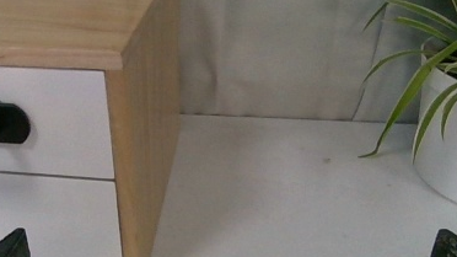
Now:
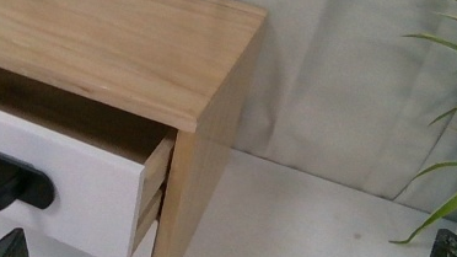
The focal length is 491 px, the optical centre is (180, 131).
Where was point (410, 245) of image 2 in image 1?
[379, 155]
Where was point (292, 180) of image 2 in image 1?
[249, 126]
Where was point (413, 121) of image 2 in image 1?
[348, 32]
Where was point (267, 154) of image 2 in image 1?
[217, 109]
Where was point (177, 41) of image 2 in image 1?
out of view
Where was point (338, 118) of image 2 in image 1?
[276, 51]
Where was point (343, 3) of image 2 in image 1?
out of view
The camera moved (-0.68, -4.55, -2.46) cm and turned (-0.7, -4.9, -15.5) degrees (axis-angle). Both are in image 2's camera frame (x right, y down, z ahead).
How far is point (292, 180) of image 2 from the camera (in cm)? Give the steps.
In image 1: (249, 126)
Lens distortion: small
Corrected for the turn = (249, 126) rotated by (0.7, 4.9, 15.5) degrees = (292, 145)
Disparity in y = 145 - 180 = -35 px
Pixels from centre = 145 - 131 = 14 px
Depth = (focal length × move down - pixels from centre × move ahead) / disparity = (491 × (-4.55) - 14 × (-2.46)) / (-35) = (-2234.05 - (-34.44)) / (-35) = -2199.61 / (-35) = 62.8 cm
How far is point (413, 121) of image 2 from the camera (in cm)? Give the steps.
In image 1: (348, 32)
Lens distortion: small
Corrected for the turn = (348, 32) rotated by (0.7, 4.9, 15.5) degrees = (419, 78)
Disparity in y = 78 - 121 = -43 px
Pixels from centre = 78 - 131 = -53 px
Depth = (focal length × move down - pixels from centre × move ahead) / disparity = (491 × (-4.55) - (-53) × (-2.46)) / (-43) = (-2234.05 - 130.38) / (-43) = -2364.43 / (-43) = 55.0 cm
